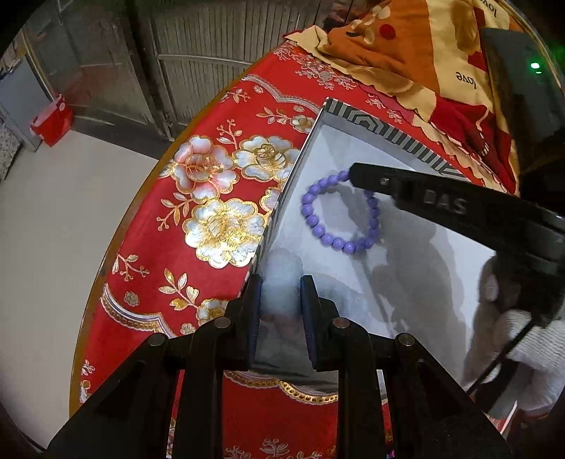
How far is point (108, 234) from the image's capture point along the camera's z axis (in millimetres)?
928

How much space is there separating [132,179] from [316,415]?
1.34 metres

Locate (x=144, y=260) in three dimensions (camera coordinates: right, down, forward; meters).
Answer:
(-0.101, 0.022, 0.139)

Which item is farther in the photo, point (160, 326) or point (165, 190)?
point (165, 190)

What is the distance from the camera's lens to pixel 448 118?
0.770 ft

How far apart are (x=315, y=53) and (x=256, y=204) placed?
0.944 feet

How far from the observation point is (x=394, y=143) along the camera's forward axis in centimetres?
19.1

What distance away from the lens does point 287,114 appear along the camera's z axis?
0.691 ft

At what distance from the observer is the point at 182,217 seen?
0.16 metres

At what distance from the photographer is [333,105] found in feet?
0.60

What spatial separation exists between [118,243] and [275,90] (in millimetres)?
228

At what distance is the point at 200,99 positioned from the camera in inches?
31.55

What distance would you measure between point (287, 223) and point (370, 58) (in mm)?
321

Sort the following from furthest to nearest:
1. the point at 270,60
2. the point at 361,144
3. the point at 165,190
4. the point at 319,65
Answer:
the point at 319,65, the point at 270,60, the point at 361,144, the point at 165,190

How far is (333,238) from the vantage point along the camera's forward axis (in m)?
0.17

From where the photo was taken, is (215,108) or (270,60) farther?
(270,60)

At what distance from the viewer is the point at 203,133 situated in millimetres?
174

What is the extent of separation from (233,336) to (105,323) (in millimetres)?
130

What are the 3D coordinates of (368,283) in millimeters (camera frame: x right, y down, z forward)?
(71, 42, 161)

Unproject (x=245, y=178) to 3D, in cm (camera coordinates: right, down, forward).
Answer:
(-2.8, -4.4, 17.9)

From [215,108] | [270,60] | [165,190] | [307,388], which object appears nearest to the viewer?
[307,388]

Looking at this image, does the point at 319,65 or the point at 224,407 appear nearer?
the point at 224,407

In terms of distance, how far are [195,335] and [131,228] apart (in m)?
0.12
